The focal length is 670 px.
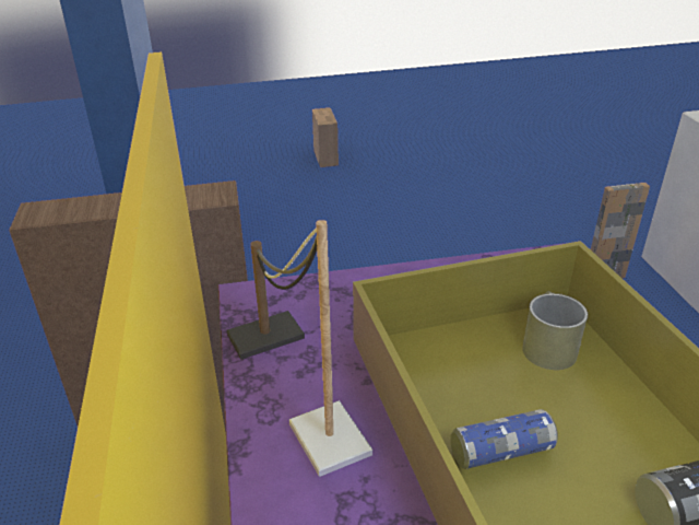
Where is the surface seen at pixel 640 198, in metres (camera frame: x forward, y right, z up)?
(2.621, 1.110, 0.244)

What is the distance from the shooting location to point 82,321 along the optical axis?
1.745 m

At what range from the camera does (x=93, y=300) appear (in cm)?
171.6

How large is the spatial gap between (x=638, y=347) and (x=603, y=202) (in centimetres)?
171.5

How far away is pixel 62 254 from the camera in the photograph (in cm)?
162.5

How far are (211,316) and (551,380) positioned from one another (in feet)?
3.414

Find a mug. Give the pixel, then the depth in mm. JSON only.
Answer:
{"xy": [552, 339], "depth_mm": 1028}

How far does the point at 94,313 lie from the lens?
1739 mm

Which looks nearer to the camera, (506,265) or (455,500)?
(455,500)

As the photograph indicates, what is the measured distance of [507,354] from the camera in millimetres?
1088

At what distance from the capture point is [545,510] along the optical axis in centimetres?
85.1

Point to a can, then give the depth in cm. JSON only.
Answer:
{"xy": [697, 493], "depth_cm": 79.1}

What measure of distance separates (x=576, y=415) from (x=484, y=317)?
9.50 inches

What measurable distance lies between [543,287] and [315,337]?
0.403 metres

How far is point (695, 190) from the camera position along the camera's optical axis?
258.1 centimetres

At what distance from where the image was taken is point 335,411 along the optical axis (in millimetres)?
971

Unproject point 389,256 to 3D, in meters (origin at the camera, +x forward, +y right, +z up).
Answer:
(2.993, 0.177, 0.027)

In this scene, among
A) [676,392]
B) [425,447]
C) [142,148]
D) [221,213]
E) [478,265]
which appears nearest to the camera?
[142,148]
